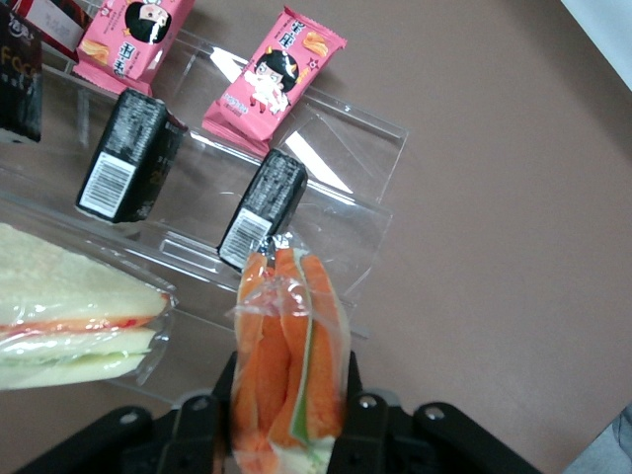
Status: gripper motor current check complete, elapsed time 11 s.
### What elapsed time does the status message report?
11 s

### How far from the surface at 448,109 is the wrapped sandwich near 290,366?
~13.3 inches

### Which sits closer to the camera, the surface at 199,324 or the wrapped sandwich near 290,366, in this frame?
the wrapped sandwich near 290,366

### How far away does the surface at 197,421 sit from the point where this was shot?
~3.9 inches

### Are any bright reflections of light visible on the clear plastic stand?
Yes, bright streaks of reflected light are visible on the clear plastic.

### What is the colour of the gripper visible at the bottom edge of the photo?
The gripper is black.

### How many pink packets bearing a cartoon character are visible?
Two pink packets bearing a cartoon character are visible.

